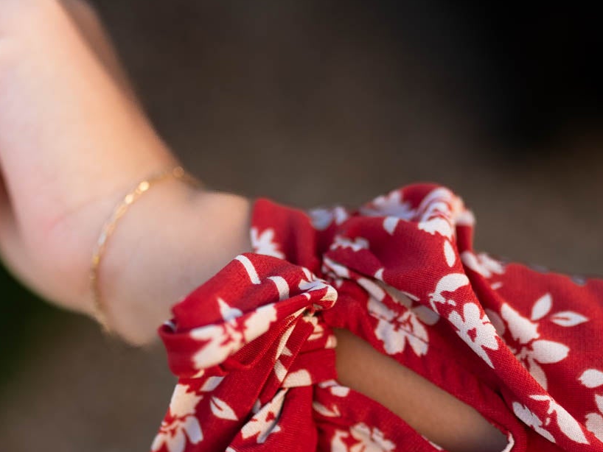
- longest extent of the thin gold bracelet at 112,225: 6 cm
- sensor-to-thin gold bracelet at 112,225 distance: 50 cm
